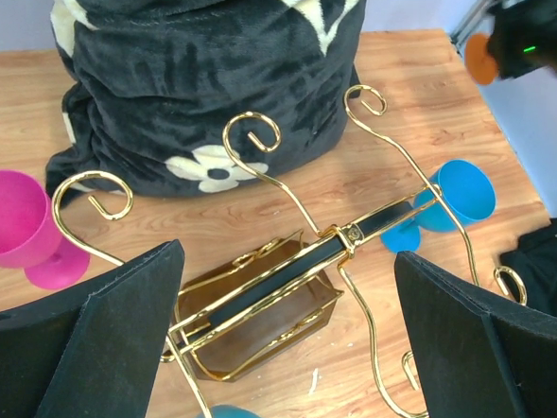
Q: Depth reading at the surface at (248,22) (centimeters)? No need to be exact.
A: The depth at the surface at (248,22) is 30 cm.
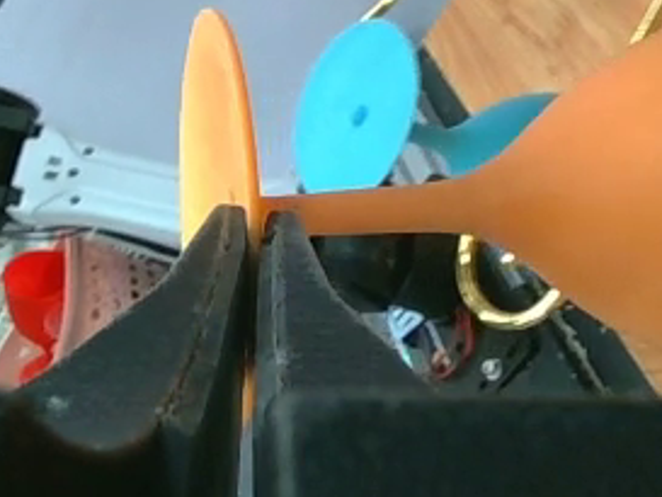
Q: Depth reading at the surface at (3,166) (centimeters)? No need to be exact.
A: The depth at the surface at (3,166) is 60 cm.
